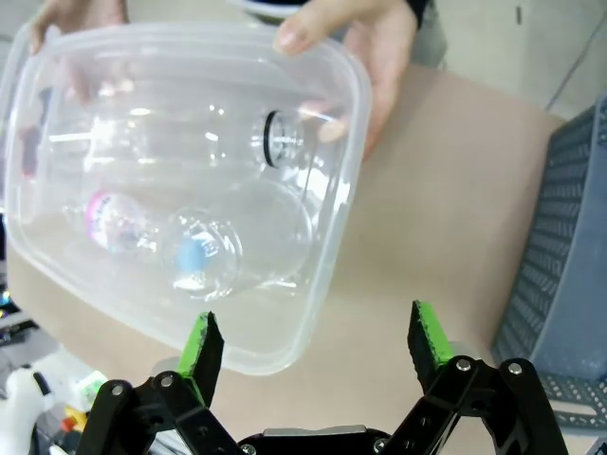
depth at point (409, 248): 36 centimeters.
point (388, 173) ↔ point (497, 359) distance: 23 centimeters.
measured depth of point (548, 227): 27 centimeters.
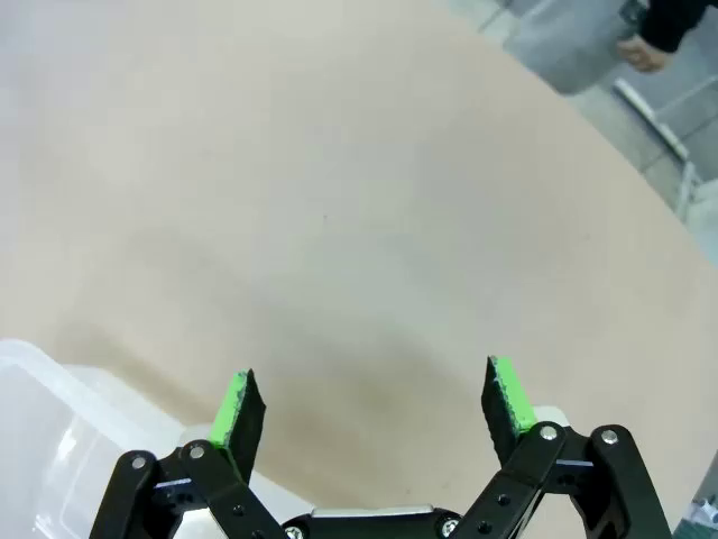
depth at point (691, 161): 136 centimeters.
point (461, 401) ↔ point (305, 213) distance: 15 centimeters.
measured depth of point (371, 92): 26 centimeters.
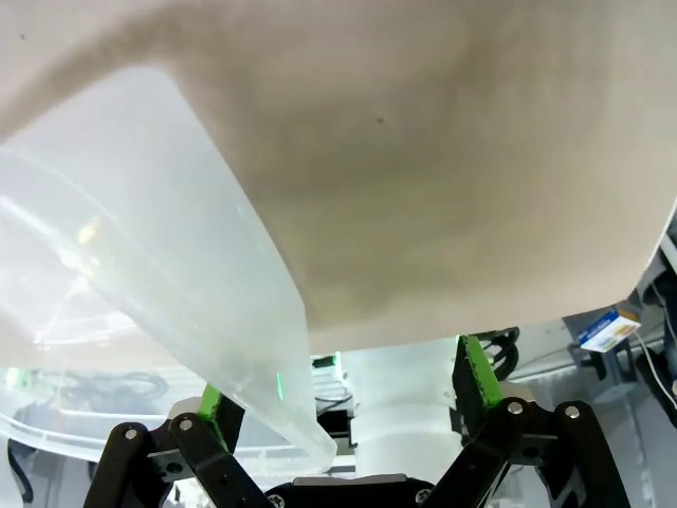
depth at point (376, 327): 25 centimeters.
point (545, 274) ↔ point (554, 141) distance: 10 centimeters.
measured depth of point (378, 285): 22 centimeters.
